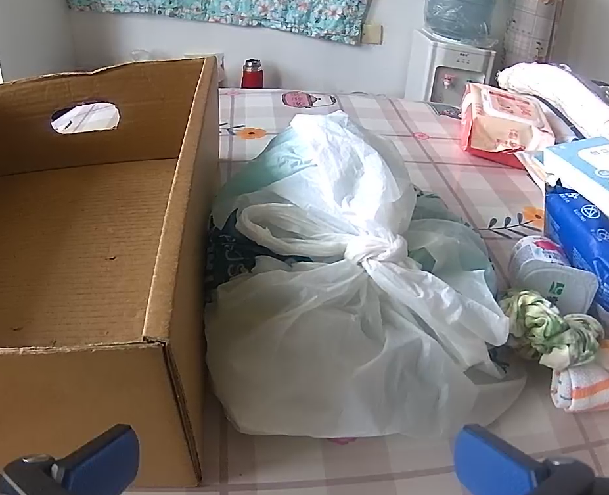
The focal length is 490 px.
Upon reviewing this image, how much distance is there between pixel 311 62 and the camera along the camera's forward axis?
191.3 cm

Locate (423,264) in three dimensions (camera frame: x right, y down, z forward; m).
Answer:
(0.063, 0.008, 0.259)

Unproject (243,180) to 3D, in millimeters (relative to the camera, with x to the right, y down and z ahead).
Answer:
(-39, -43, 314)

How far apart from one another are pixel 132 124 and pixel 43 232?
15.2 cm

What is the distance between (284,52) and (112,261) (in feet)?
5.66

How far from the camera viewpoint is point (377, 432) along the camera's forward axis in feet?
0.75

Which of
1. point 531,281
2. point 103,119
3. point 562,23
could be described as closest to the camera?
point 531,281

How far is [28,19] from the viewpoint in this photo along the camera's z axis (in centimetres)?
148.2

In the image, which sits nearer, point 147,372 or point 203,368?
point 147,372

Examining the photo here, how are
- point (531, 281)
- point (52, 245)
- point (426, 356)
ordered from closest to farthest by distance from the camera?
point (426, 356) → point (531, 281) → point (52, 245)

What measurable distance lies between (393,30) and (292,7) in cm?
40.2

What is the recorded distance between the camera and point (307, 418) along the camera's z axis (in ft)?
0.76

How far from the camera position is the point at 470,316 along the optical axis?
233 mm

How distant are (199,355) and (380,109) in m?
0.52

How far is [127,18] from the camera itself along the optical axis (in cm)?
178.0

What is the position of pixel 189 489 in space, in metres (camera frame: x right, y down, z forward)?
(-0.056, 0.116, 0.215)

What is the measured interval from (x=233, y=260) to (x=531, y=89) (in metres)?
0.64

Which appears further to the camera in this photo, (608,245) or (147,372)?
(608,245)

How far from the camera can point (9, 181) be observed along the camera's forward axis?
0.47 meters

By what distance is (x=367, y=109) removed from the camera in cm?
65.9

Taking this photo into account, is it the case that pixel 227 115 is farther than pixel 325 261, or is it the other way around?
pixel 227 115

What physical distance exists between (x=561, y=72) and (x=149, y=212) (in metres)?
0.62

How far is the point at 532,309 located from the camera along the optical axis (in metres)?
0.25
